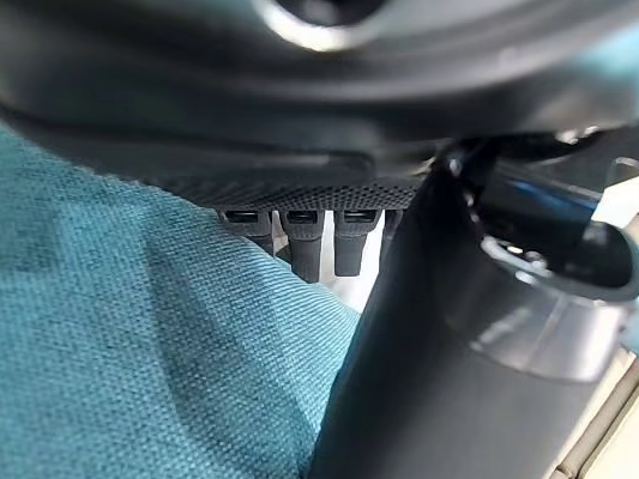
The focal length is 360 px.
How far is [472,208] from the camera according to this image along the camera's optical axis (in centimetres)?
5.9

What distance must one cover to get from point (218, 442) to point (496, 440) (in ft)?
0.238

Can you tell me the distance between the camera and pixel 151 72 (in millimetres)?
51

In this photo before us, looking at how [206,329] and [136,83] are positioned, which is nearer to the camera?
[136,83]

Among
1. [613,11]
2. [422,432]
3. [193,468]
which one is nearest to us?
[613,11]

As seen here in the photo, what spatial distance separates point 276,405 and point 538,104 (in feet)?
0.322

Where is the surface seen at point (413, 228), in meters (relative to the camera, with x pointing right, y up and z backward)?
(0.017, 0.002, -0.065)

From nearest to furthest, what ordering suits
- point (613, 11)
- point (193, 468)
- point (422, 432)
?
point (613, 11) → point (422, 432) → point (193, 468)

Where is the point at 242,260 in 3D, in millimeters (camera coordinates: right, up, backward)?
(-27, -8, -129)

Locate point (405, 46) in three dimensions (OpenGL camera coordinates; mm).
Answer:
(11, 24, -46)

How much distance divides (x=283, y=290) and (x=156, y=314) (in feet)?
0.138

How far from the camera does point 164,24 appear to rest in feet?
0.151

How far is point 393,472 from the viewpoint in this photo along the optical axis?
2.72 inches

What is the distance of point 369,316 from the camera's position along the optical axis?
7.3 centimetres

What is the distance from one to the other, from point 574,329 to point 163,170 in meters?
0.072

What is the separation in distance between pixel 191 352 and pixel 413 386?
0.227ft

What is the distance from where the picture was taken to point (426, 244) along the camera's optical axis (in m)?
0.060

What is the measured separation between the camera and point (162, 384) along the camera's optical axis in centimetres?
10.2

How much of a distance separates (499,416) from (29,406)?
11.1 cm

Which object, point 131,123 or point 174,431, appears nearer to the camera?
point 131,123

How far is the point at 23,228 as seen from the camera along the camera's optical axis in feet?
0.403

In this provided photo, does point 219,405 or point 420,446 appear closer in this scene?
point 420,446

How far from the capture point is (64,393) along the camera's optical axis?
0.321 ft
